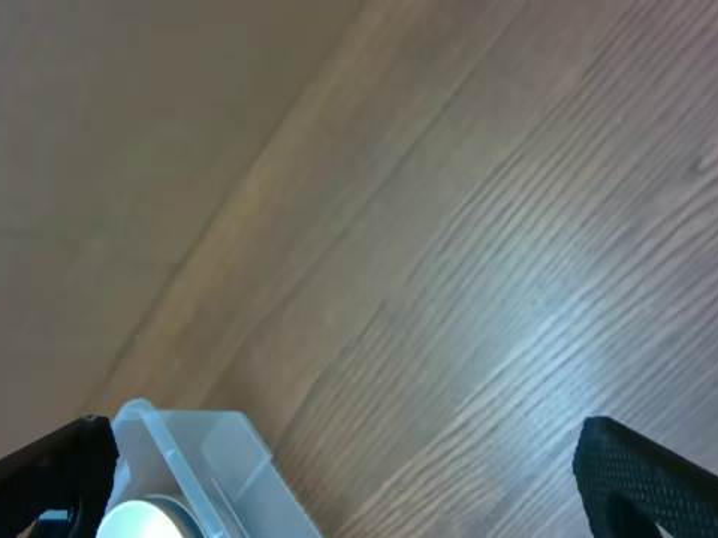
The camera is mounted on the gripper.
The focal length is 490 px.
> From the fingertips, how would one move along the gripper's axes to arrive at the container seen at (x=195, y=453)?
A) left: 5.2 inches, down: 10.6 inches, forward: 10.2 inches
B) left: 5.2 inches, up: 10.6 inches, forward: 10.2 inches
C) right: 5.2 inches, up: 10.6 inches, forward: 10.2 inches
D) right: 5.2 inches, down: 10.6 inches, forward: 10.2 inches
A) left: 5.2 inches, down: 10.6 inches, forward: 10.2 inches
